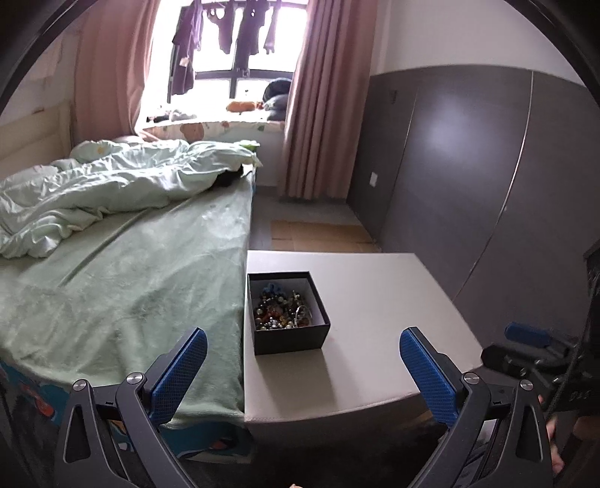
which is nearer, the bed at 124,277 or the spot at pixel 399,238 That would be the bed at 124,277.
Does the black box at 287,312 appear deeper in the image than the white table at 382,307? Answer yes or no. no
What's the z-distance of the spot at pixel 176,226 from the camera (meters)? About 0.551 meters from the camera.
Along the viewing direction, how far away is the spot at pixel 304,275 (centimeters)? Estimated at 38.5 centimeters.
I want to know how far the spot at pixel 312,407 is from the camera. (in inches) Close to 9.9 inches.
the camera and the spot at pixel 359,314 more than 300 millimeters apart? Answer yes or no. yes
